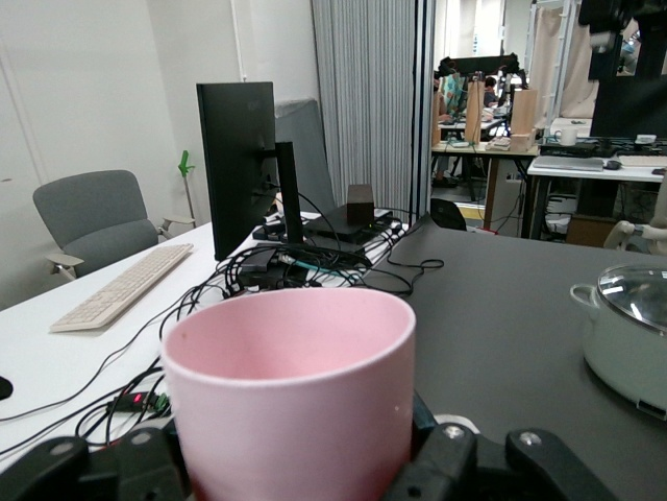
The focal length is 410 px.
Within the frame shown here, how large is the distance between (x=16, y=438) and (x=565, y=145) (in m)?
2.664

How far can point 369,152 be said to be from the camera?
2.552 metres

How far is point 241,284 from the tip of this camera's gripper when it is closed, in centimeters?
79.3

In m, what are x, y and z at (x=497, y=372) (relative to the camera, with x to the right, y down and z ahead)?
(0.264, 0.193, 0.660)

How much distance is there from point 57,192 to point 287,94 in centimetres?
129.1

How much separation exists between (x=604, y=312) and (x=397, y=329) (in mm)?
597

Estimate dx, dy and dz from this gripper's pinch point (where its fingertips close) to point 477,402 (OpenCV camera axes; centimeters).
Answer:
(22.1, 15.9, 43.8)

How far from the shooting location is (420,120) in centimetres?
121.2

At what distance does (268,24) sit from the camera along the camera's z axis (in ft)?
6.946

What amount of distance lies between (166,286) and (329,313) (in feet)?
3.198

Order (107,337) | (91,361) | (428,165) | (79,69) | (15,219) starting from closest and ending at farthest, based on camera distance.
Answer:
1. (91,361)
2. (107,337)
3. (428,165)
4. (15,219)
5. (79,69)

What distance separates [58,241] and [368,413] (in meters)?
1.978

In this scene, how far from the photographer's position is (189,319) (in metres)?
0.124

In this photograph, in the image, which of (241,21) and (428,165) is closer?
(428,165)

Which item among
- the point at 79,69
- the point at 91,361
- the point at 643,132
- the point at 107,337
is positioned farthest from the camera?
the point at 643,132

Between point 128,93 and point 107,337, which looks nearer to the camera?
point 107,337

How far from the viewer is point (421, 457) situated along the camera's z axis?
0.314ft

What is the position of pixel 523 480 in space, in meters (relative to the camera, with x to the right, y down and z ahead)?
(0.046, 0.056, 0.099)

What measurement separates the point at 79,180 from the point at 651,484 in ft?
6.798

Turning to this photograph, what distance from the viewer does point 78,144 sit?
2.055 metres

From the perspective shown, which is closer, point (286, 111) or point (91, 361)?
point (91, 361)

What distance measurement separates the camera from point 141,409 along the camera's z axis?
621 millimetres

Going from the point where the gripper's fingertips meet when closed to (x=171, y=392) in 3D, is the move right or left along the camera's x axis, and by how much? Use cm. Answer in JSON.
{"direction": "left", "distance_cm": 3.1}

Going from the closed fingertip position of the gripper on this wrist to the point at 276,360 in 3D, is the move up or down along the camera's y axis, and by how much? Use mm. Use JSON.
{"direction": "up", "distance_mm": 24}

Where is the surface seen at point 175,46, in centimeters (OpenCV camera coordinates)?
(-92.1, -118.8, 228.6)

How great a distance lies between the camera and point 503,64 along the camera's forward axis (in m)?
2.551

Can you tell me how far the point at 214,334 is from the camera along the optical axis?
0.132 metres
